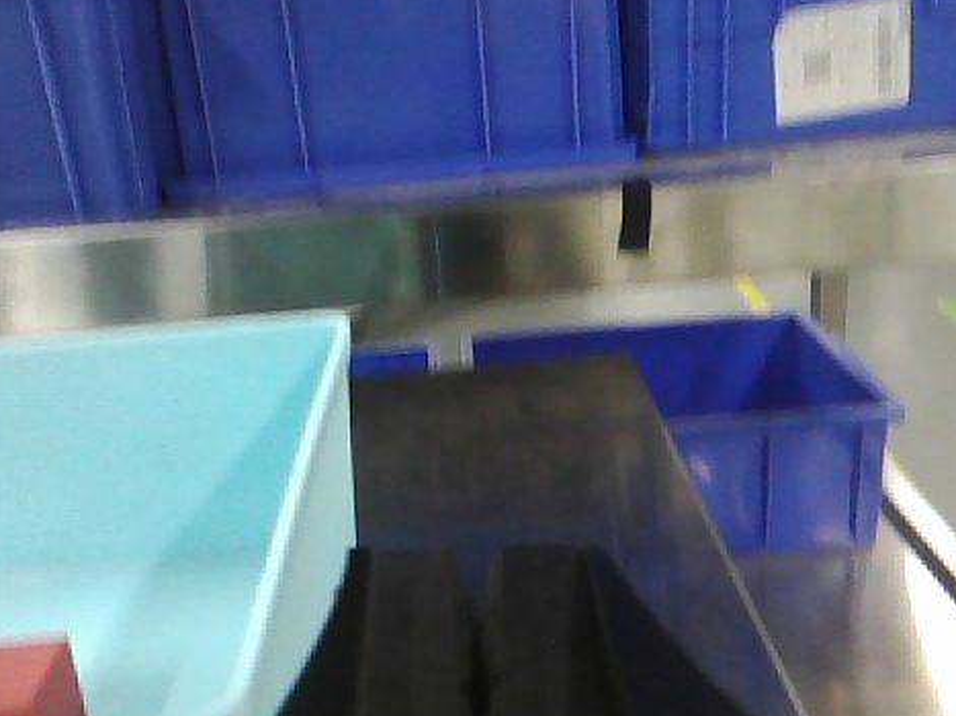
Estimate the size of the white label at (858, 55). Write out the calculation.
Physical size ≈ 9.9 cm
Opposite edges: (775, 68), (911, 47)
Size in the image = √((911 - 775)² + (68 - 47)²) = 138 px
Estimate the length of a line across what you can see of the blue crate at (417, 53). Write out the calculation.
Physical size ≈ 32.2 cm
Opposite edges: (173, 74), (617, 36)
Size in the image = √((617 - 173)² + (74 - 36)²) = 446 px
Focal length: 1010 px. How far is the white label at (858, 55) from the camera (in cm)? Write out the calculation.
Distance from the camera = focal length × physical size / size in the image = 1010 × 9.9 / 138 = 72.5 cm
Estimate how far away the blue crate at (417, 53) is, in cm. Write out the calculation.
Distance from the camera = focal length × physical size / size in the image = 1010 × 32.2 / 446 = 72.9 cm
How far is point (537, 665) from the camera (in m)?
0.09
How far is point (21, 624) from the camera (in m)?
0.39
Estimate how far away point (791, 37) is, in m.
0.74
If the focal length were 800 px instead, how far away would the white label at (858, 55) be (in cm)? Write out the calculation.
Distance from the camera = focal length × physical size / size in the image = 800 × 9.9 / 138 = 57.4 cm
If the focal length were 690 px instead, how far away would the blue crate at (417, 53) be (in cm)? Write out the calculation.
Distance from the camera = focal length × physical size / size in the image = 690 × 32.2 / 446 = 49.8 cm
